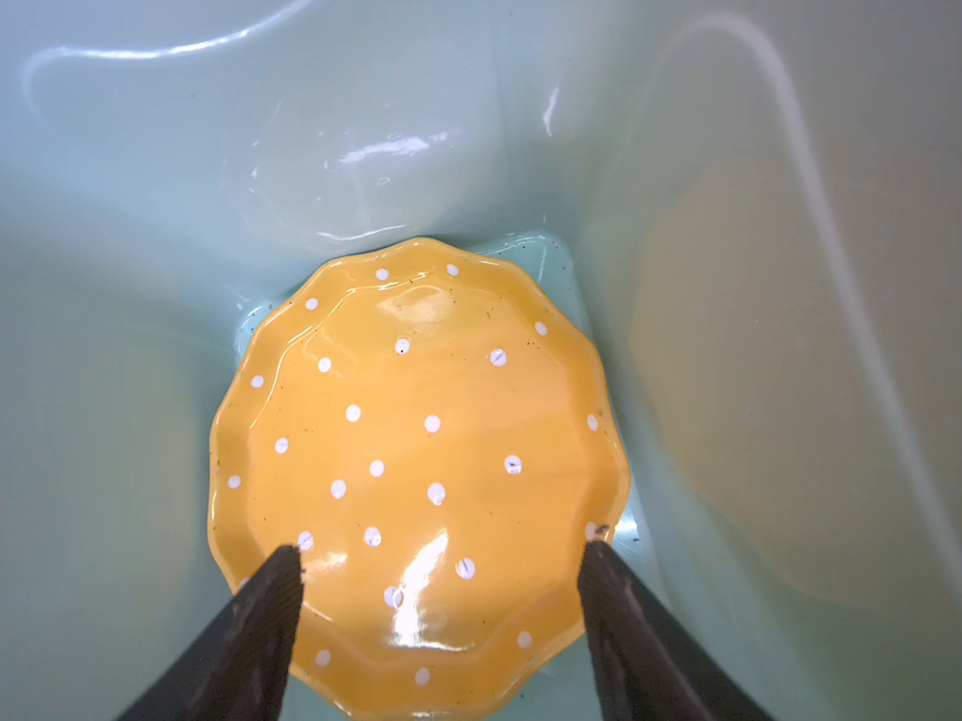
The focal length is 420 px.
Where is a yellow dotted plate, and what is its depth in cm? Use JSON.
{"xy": [417, 448], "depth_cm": 20.8}
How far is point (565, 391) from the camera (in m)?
0.196
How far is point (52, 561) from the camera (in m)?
0.142
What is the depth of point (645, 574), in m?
0.185
